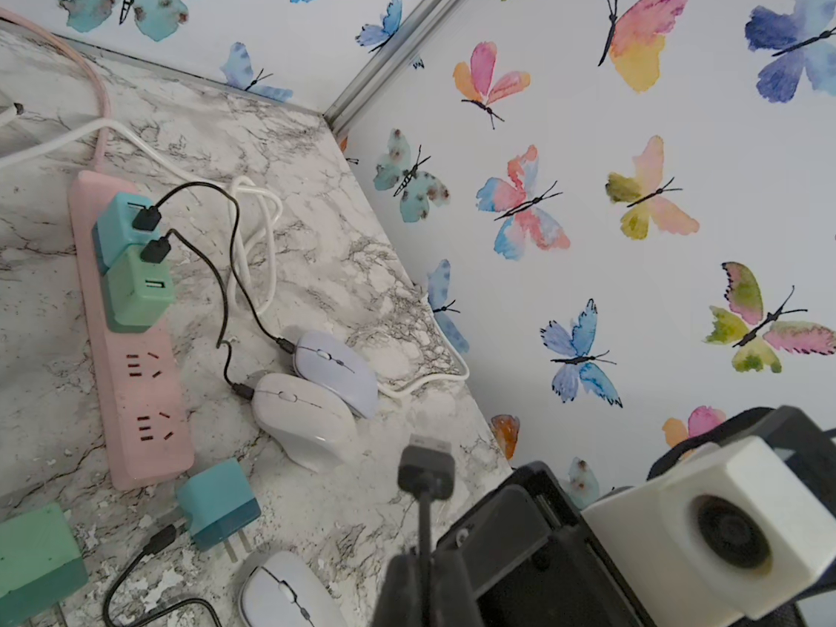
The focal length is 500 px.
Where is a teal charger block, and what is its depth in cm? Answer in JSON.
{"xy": [216, 496], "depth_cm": 34.2}
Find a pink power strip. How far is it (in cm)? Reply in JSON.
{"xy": [136, 370], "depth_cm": 34.1}
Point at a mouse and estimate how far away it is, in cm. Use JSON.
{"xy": [290, 611], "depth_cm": 34.4}
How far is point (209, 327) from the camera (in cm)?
44.0
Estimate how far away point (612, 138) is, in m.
0.661
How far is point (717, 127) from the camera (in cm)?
60.2
